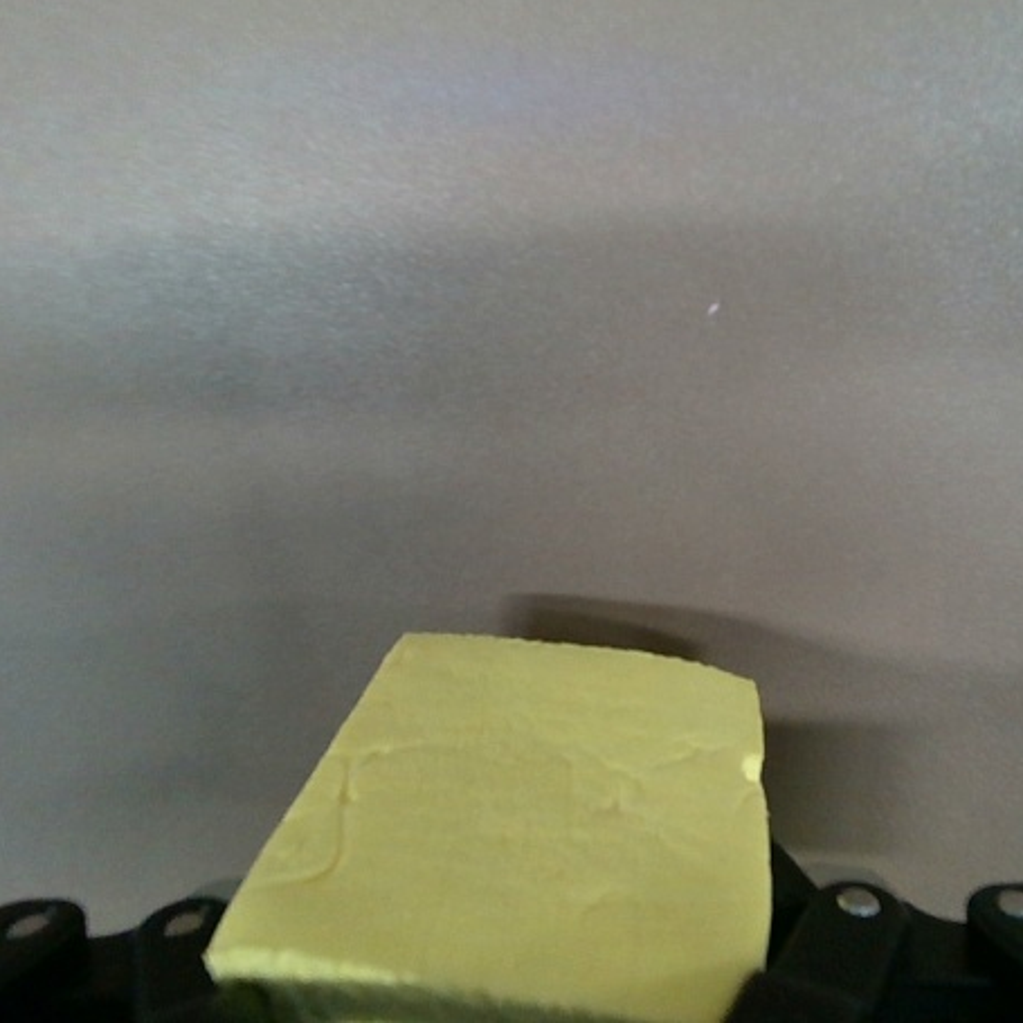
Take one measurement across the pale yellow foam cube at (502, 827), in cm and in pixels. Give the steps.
Physical size ≈ 6.1 cm
Edges: (281, 824), (765, 831)
Size in pixels = √((765 − 281)² + (831 − 824)²) = 484 px
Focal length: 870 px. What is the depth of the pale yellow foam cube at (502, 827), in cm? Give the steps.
Distance = focal length × physical size / size in pixels = 870 × 6.1 / 484 = 11.0 cm
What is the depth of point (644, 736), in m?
0.127
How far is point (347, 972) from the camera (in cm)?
8.9
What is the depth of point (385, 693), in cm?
13.2
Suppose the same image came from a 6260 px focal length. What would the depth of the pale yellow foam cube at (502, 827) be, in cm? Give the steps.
Distance = focal length × physical size / size in pixels = 6260 × 6.1 / 484 = 78.9 cm
